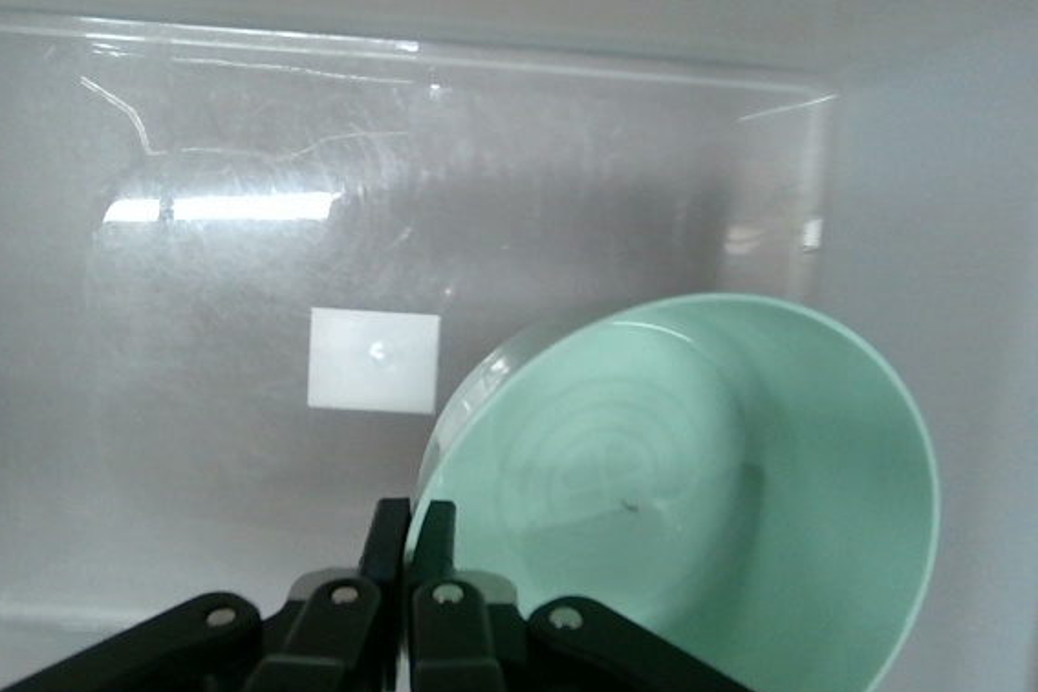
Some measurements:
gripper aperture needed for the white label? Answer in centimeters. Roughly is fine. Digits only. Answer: 4
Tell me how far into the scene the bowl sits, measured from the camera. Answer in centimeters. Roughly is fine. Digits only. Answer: 19
